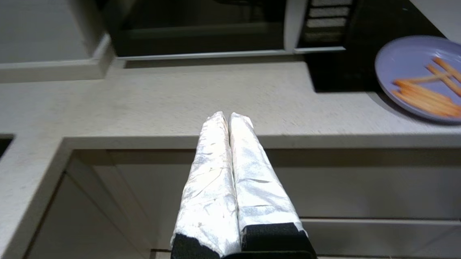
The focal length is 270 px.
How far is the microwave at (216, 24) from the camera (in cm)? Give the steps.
True span: about 46.4 cm
Opposite edges: (104, 24), (350, 24)
Span in the image = 350 - 104 = 246 px
Distance = focal length * true span / span in the image = 270 * 46.4 / 246 = 50.9 cm
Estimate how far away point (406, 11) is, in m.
0.64
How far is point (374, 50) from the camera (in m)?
0.56
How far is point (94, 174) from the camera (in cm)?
60.8
